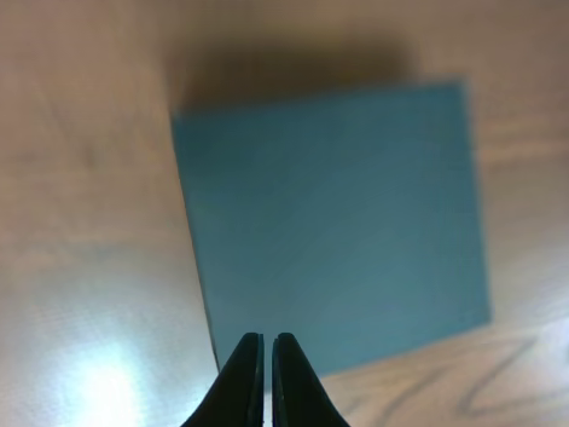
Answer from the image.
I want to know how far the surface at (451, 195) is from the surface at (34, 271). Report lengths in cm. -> 30.8cm
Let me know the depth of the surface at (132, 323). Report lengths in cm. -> 30.3cm
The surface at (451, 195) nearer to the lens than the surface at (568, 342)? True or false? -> true
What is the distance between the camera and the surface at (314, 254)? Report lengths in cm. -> 25.2cm
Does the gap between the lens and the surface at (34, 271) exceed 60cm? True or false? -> false
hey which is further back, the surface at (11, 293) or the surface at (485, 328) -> the surface at (485, 328)
